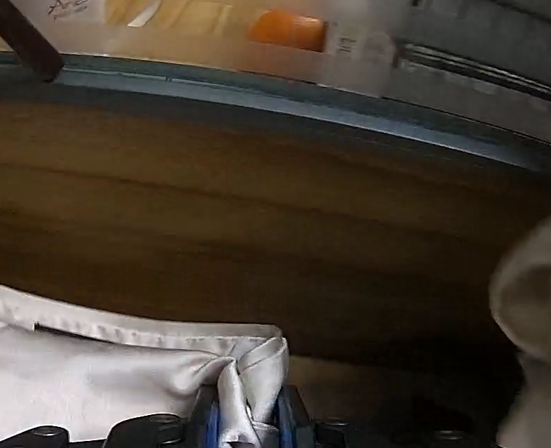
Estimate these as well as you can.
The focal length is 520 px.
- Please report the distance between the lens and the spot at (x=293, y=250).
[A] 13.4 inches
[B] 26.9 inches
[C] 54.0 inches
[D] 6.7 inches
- D
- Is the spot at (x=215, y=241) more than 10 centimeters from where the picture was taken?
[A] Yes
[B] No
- A
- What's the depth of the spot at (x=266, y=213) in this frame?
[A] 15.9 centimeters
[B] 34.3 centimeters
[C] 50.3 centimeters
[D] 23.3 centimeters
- A
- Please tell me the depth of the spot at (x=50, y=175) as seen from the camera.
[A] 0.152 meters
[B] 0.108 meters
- A
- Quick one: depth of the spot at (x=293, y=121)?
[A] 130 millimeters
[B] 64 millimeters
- A
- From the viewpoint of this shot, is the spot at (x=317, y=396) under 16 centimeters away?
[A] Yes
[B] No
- B
